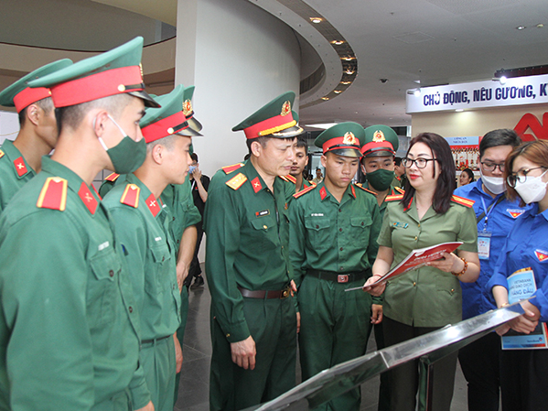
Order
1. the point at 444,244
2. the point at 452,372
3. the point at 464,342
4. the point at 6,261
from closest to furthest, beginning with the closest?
the point at 6,261
the point at 464,342
the point at 444,244
the point at 452,372

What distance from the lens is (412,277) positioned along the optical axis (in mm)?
2150

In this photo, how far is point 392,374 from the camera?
6.82ft

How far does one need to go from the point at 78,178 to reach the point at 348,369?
2.66 feet

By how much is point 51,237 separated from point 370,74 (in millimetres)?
11252

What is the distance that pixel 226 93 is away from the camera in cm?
675

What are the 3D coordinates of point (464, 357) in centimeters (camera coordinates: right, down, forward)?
(106, 85, 238)

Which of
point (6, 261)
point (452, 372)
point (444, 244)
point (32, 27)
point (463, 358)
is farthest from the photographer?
point (32, 27)

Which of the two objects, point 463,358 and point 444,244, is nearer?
point 444,244

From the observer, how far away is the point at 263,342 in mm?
2122

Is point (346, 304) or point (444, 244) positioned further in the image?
point (346, 304)

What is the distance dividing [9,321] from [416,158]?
183 centimetres

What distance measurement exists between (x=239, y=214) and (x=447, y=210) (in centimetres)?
103

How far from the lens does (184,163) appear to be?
5.90 ft

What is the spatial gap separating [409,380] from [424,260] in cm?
65

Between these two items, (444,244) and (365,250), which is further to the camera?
(365,250)

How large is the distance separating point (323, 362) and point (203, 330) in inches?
82.7

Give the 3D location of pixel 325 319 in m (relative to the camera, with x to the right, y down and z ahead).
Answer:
(0.29, 0.63, 2.40)

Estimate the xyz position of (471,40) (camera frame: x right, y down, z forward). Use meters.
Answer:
(3.92, -3.26, 8.48)

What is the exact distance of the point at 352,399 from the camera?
93.0 inches

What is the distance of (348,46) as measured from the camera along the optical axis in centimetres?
902

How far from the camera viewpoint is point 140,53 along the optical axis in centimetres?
126

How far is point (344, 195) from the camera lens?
8.56 feet
